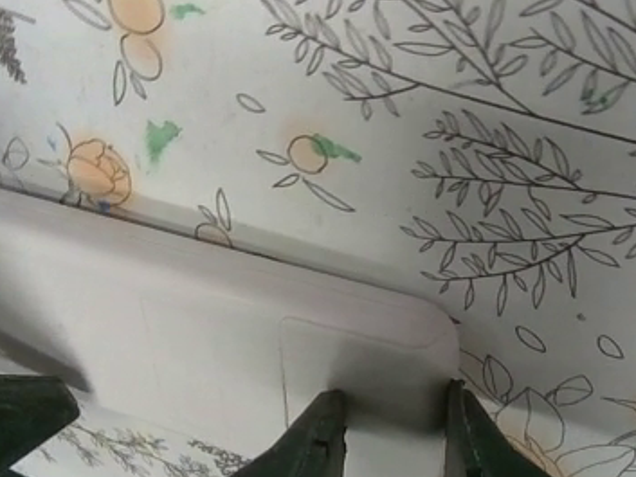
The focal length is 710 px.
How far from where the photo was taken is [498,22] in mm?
112

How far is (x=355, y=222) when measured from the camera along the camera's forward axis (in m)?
0.14

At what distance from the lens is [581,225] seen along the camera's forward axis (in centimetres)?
12.0

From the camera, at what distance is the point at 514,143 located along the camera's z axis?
4.70 inches

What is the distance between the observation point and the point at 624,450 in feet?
0.45

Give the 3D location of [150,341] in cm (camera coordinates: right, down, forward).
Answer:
(-3.8, 2.4, 16.4)

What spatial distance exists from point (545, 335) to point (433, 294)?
0.02m

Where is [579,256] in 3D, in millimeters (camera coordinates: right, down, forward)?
(47, 3, 123)

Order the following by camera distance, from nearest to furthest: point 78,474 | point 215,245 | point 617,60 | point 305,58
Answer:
point 617,60 < point 305,58 < point 215,245 < point 78,474

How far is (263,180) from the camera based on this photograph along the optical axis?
15.0 centimetres

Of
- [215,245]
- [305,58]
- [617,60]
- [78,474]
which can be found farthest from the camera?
[78,474]

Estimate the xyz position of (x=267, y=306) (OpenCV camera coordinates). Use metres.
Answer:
(-0.010, 0.014, 0.143)

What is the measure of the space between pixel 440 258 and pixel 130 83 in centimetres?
7.3

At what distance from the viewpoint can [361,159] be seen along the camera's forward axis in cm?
13.6

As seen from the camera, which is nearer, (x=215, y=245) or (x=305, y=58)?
(x=305, y=58)

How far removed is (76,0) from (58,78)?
2.0 cm

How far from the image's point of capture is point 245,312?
0.14m

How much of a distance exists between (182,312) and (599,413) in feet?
0.29

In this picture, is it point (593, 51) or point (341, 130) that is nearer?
point (593, 51)

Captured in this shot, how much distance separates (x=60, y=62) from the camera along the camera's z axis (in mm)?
161

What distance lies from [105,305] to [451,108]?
0.295 ft

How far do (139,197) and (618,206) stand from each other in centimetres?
10.6

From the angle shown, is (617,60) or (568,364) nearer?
(617,60)
